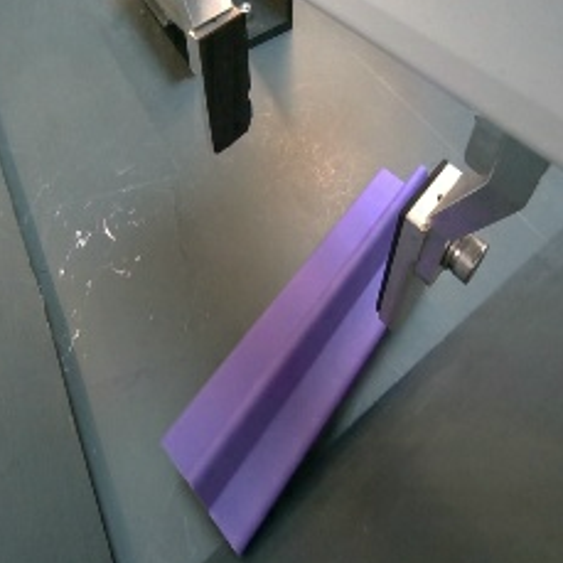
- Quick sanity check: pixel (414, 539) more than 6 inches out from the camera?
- no
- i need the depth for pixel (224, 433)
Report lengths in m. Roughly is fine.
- about 0.13 metres
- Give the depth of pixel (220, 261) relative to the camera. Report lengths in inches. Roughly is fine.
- about 8 inches
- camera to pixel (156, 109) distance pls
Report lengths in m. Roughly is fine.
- about 0.27 metres
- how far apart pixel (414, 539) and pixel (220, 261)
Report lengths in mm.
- about 143 millimetres
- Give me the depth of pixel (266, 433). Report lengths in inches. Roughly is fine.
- about 6 inches
